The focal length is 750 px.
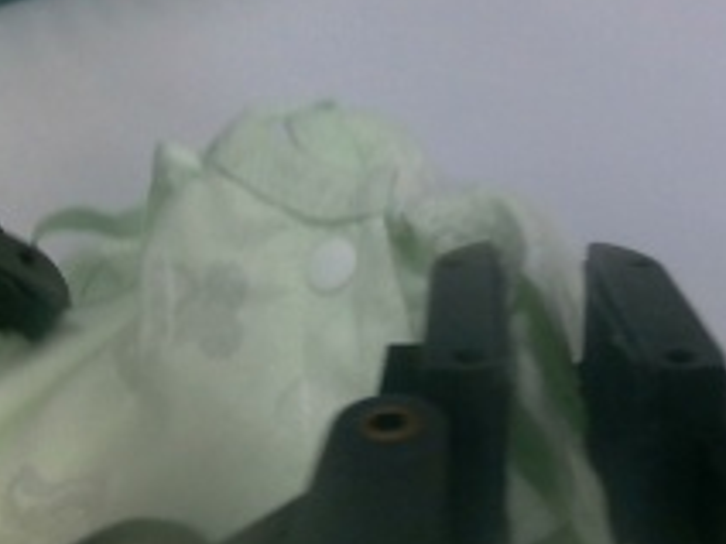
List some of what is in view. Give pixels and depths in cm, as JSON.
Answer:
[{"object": "cloth", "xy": [248, 313], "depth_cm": 10.5}]

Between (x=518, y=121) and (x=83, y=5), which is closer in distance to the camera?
(x=518, y=121)

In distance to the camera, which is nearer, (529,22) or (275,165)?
(275,165)

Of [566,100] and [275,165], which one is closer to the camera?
[275,165]

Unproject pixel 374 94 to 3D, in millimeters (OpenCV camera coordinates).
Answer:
(5, -58, 242)

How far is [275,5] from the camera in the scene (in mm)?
282

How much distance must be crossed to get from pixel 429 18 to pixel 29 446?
0.21 meters

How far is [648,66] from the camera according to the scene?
0.780 ft

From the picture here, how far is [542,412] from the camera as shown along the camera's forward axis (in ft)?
0.31

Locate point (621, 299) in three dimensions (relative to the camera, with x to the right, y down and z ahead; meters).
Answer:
(0.030, 0.003, 0.082)

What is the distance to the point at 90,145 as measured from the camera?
0.24 metres

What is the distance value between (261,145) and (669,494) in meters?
0.09

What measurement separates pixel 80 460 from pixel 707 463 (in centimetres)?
8.0

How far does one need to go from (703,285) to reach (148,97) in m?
0.18

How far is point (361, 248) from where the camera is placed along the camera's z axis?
4.46 inches

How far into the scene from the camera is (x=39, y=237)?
21.1 centimetres

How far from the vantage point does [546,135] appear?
0.22 metres

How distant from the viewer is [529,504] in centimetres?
9.5
